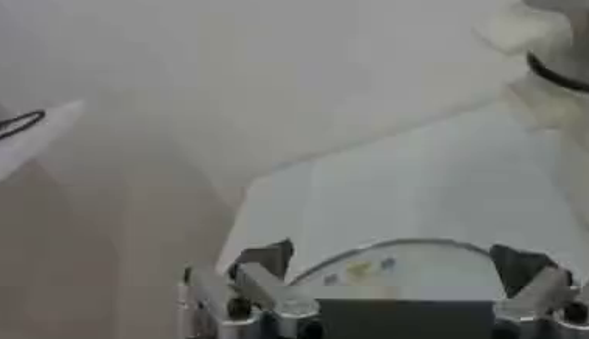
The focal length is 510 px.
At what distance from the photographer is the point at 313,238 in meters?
0.577

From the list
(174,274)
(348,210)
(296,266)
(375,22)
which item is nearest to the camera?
(296,266)

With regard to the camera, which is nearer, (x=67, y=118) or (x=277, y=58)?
(x=67, y=118)

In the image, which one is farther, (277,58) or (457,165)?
(277,58)

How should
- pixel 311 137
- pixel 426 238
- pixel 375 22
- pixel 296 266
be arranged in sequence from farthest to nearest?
pixel 311 137 → pixel 375 22 → pixel 296 266 → pixel 426 238

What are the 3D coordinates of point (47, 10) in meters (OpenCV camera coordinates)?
(-0.336, -0.221, 0.741)

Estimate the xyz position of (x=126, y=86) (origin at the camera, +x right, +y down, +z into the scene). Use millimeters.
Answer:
(-239, -122, 775)

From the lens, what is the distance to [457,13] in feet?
2.087

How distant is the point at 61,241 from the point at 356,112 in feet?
1.816

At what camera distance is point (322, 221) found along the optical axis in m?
0.601

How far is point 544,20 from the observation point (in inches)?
11.89

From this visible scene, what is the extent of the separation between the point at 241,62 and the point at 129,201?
309mm

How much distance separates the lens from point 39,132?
0.590 m

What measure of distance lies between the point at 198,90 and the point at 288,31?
16.2 cm

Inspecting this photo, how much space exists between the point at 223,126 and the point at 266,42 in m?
0.148

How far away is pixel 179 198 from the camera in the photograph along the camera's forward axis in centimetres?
85.3

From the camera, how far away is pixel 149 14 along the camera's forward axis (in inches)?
28.25

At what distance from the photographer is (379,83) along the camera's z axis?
702 mm

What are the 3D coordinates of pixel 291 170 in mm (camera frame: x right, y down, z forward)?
(-2, 0, 762)

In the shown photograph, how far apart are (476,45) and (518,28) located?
361 mm

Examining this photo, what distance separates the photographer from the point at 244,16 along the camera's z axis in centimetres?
69.3

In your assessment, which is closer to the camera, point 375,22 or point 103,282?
point 375,22

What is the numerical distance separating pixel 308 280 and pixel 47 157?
0.544 metres
